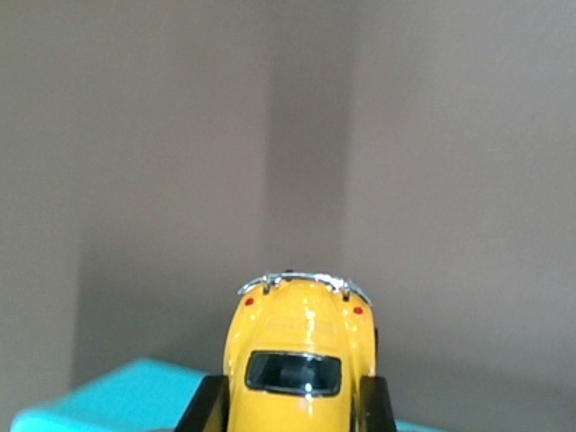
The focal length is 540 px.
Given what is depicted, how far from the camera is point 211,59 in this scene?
0.340 meters

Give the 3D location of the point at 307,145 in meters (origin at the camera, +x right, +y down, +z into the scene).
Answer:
(0.012, -0.043, 0.331)

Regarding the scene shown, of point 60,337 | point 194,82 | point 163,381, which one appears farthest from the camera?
point 60,337

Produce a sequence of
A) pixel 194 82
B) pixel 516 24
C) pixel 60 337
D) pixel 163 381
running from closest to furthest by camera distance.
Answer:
pixel 516 24 < pixel 163 381 < pixel 194 82 < pixel 60 337

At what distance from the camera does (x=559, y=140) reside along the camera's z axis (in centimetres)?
29.5

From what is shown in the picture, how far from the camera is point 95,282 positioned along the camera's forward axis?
378 millimetres

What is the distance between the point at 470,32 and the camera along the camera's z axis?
0.301m

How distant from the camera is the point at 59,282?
385 mm

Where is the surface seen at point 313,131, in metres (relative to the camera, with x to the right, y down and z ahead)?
(0.016, -0.052, 0.330)

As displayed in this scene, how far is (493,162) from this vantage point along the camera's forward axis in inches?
12.01

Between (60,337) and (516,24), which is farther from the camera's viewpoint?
(60,337)

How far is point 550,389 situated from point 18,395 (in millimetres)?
363

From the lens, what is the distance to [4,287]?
1.300 ft

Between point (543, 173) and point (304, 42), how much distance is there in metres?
0.160

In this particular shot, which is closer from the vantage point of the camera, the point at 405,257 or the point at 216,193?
the point at 405,257

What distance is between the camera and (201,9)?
338mm

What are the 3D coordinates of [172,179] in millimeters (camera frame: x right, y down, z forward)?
(-74, -24, 356)

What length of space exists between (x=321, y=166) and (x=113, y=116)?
0.465 feet

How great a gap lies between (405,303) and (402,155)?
9.0cm

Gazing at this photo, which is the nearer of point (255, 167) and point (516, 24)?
point (516, 24)

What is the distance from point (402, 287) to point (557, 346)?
0.097 m

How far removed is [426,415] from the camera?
331mm

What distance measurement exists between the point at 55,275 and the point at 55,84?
0.130 m
